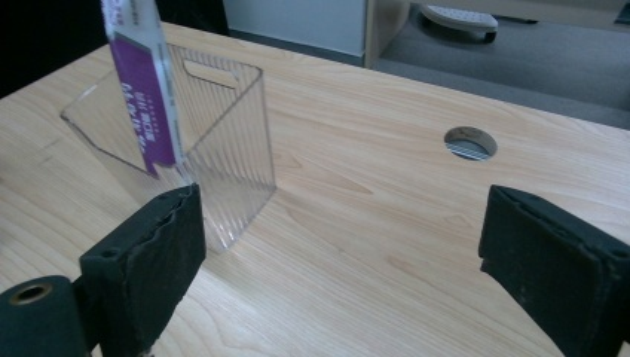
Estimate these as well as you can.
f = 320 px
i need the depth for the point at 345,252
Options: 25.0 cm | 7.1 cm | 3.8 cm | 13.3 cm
25.0 cm
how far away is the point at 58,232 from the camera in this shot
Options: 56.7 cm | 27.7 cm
27.7 cm
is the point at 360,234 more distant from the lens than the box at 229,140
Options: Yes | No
Yes
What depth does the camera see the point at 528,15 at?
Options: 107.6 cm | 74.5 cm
107.6 cm
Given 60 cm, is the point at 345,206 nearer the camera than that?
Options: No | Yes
Yes
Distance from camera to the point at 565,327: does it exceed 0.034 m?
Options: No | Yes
Yes
